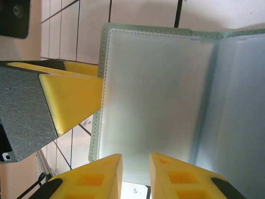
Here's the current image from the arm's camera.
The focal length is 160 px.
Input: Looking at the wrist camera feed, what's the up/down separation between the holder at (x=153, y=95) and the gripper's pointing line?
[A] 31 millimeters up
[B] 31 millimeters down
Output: [A]
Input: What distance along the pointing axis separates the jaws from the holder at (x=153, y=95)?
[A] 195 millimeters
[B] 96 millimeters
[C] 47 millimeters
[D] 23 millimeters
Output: [D]
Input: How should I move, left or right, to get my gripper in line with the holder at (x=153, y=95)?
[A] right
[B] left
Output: [A]
